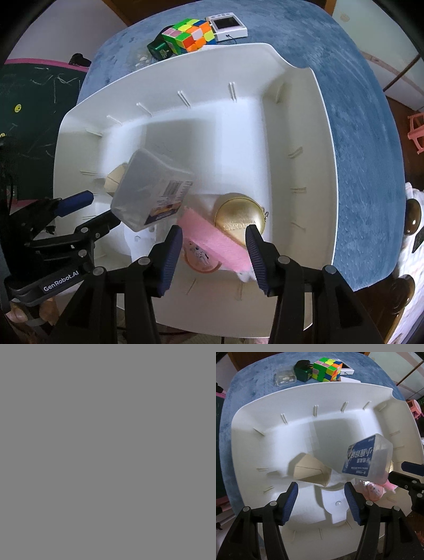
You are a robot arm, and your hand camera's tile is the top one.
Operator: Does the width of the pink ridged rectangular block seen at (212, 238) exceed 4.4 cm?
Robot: no
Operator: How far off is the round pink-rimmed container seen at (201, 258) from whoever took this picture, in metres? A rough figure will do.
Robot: approximately 0.16 m
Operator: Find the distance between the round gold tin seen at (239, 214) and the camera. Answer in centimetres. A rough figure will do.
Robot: approximately 16 cm
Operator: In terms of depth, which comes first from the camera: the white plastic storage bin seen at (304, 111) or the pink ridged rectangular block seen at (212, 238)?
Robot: the white plastic storage bin
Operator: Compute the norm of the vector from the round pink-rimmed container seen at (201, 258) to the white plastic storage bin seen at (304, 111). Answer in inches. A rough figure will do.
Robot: approximately 7 in
